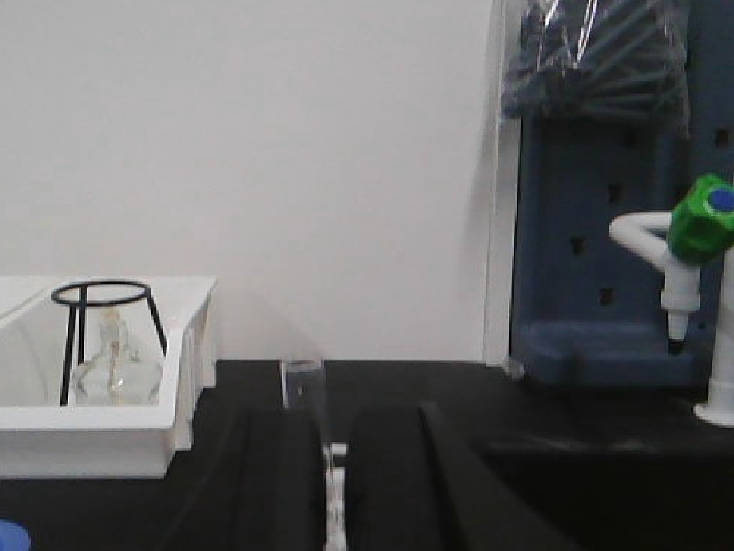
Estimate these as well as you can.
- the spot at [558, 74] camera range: 67.2 cm
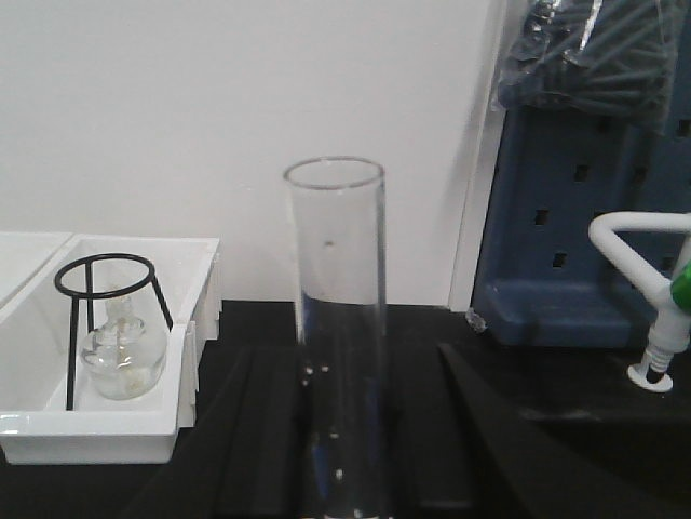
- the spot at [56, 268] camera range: 52.3 cm
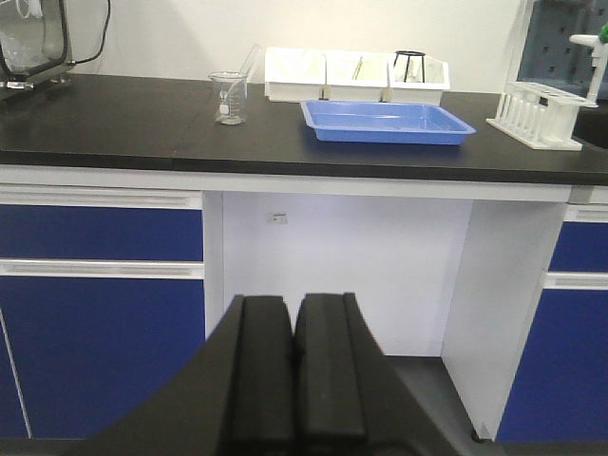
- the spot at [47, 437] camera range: 103.4 cm
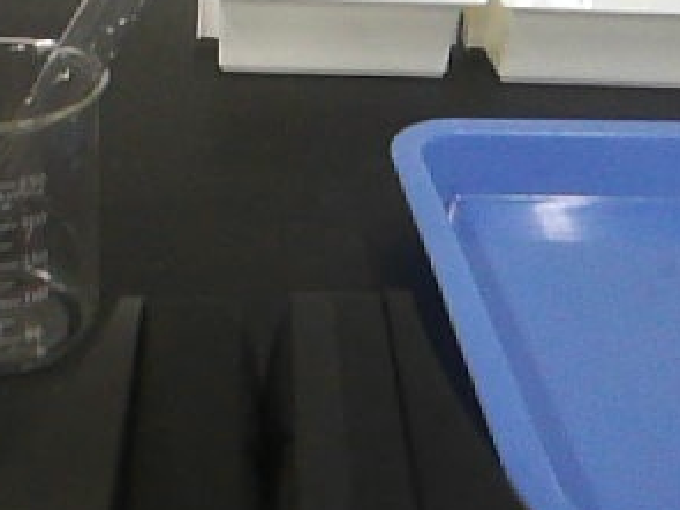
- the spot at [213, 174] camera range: 52.7 cm
